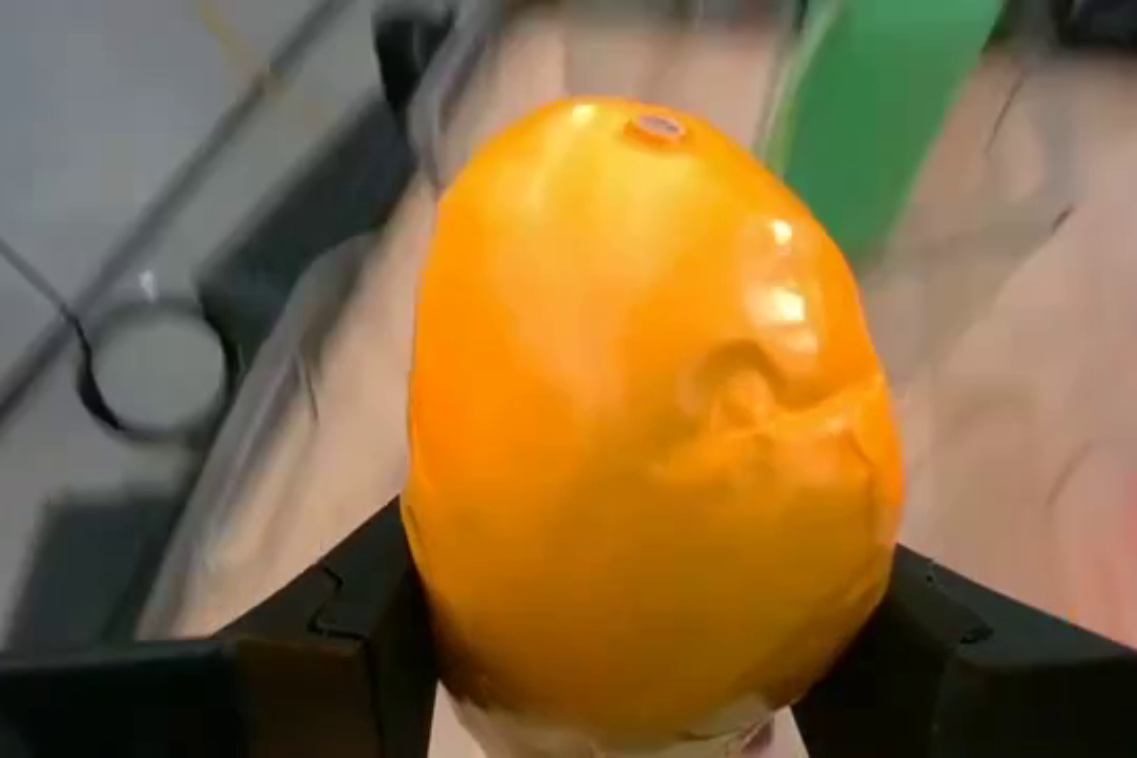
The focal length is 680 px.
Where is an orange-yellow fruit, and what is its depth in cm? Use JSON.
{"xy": [653, 491], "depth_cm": 6.2}
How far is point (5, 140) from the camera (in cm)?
190.2
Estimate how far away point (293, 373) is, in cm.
34.1
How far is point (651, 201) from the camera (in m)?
0.06
